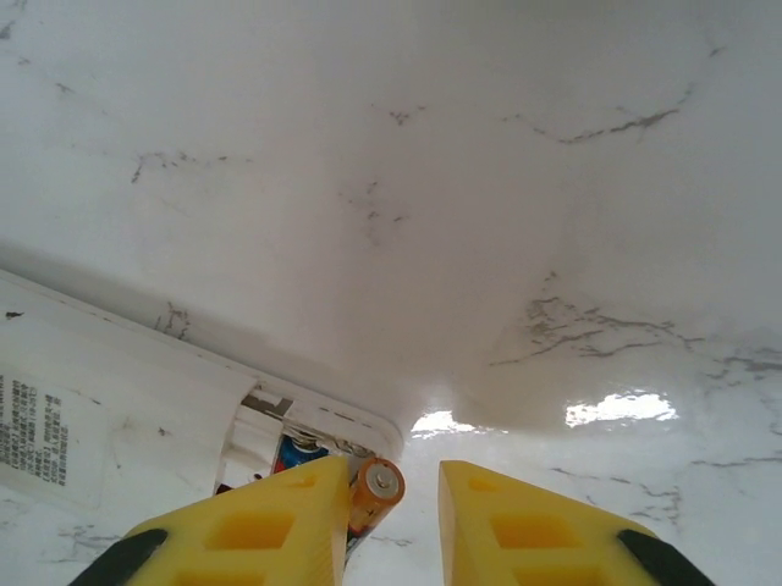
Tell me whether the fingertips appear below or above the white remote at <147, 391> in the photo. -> below
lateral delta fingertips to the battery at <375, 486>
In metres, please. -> 0.003 to the left
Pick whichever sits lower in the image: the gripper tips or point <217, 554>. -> point <217, 554>
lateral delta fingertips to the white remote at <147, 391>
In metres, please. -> 0.053 to the left
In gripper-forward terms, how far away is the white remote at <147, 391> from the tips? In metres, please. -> 0.015
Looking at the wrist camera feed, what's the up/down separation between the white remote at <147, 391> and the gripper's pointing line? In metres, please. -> 0.010 up
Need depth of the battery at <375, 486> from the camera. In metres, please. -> 0.092
